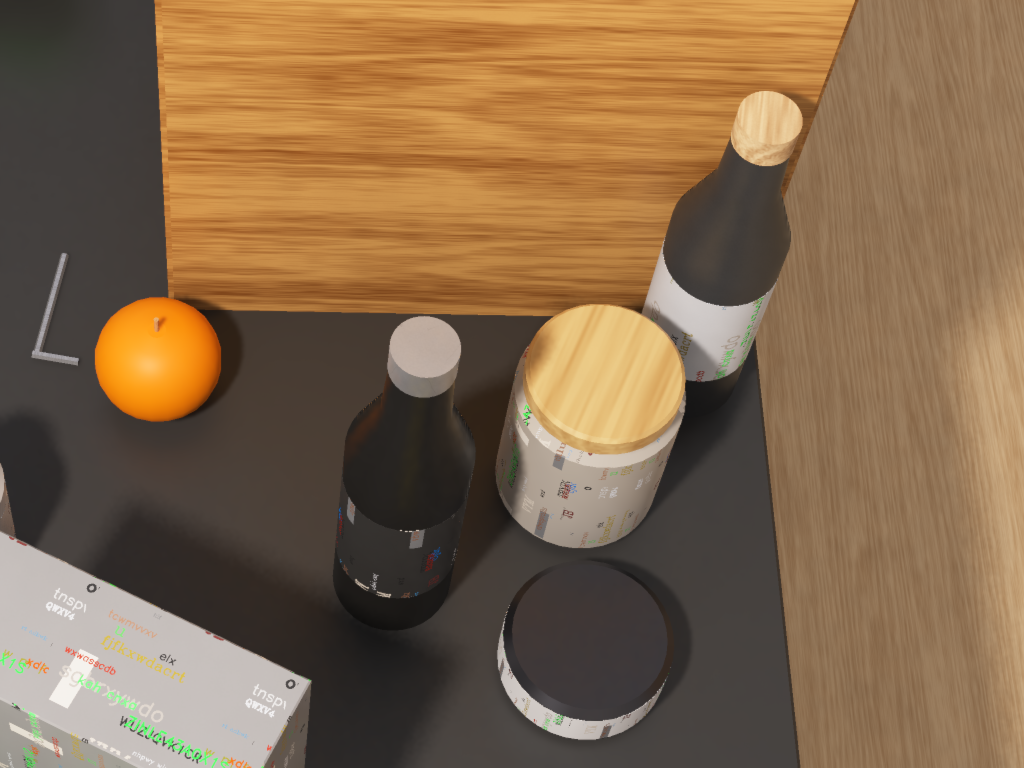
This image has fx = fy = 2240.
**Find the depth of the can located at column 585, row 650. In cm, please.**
109 cm

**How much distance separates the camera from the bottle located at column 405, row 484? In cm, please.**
100 cm

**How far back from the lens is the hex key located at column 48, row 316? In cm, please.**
119 cm

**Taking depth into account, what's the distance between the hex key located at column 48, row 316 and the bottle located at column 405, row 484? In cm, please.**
29 cm

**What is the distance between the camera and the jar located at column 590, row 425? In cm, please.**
106 cm

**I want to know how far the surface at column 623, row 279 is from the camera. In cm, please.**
120 cm

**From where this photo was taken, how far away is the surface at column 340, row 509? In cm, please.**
106 cm

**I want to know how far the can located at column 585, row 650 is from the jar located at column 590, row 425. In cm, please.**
11 cm

